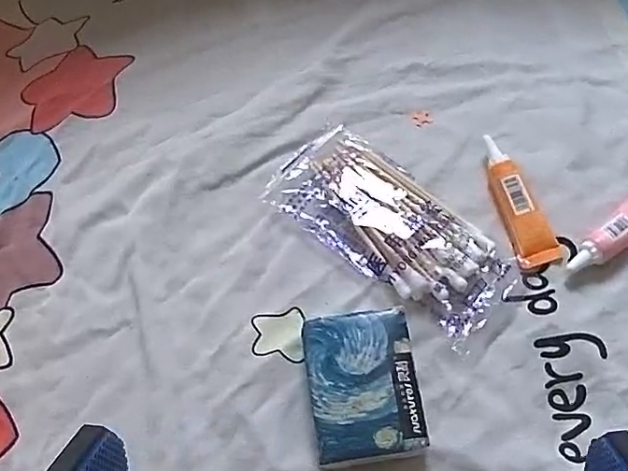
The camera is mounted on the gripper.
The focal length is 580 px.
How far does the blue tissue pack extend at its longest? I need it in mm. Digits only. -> 64
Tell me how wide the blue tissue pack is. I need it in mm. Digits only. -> 45
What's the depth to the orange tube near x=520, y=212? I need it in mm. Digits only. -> 281
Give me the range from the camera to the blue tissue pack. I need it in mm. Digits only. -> 233
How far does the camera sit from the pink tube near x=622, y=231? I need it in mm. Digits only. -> 276
